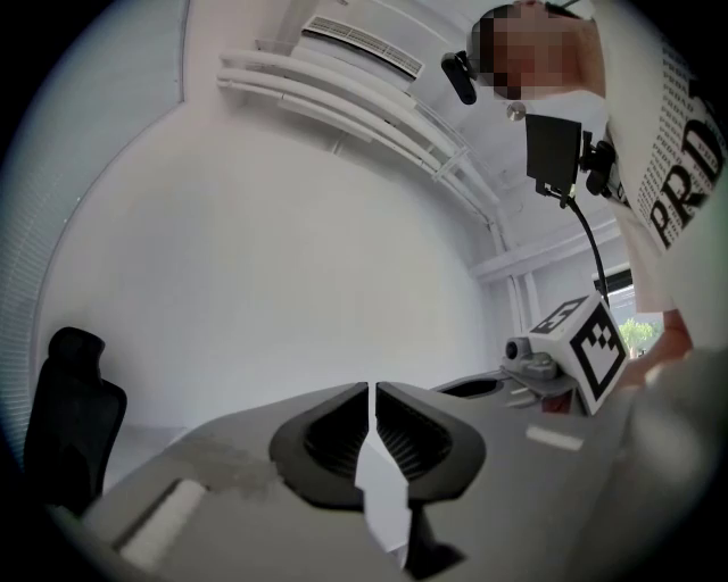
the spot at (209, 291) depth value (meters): 0.585
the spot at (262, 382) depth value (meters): 0.598
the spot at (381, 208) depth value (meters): 1.215
